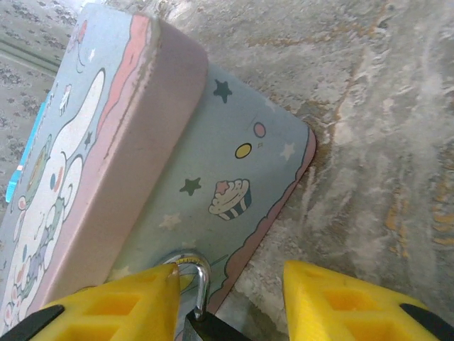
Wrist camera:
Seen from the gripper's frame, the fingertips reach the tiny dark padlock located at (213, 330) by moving 0.6cm left, 1.9cm down and 0.7cm back.
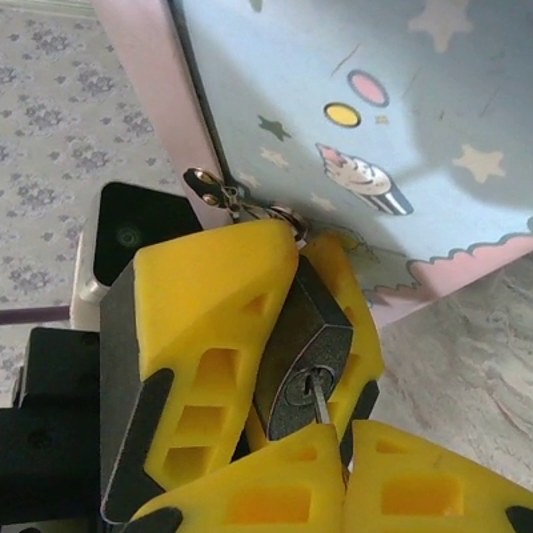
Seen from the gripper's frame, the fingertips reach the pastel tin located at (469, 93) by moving 1.5cm right, 6.2cm up and 0.4cm back.
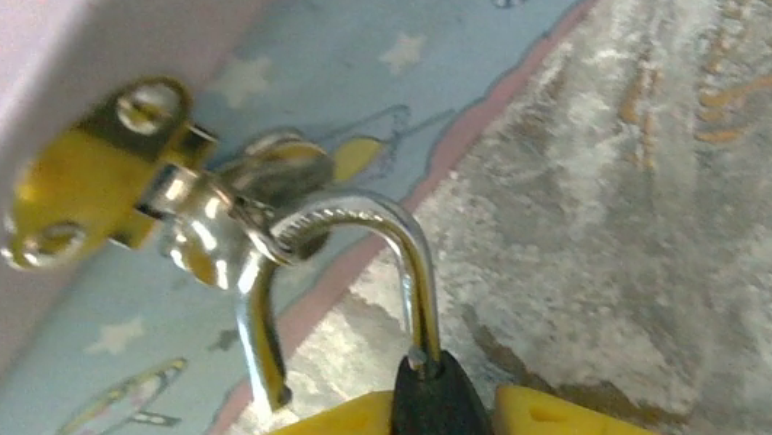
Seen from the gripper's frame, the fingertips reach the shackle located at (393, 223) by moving 0.8cm left, 3.7cm up and 0.1cm back.
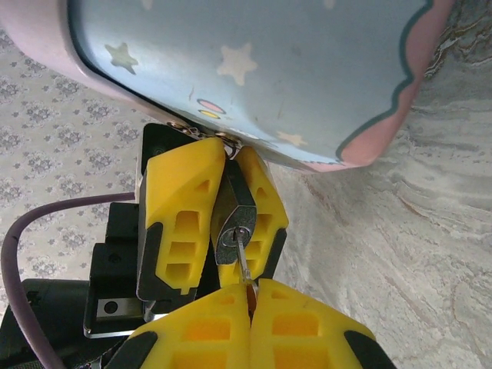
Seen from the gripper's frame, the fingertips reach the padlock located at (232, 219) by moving 0.6cm left, 1.5cm up and 2.2cm forward.
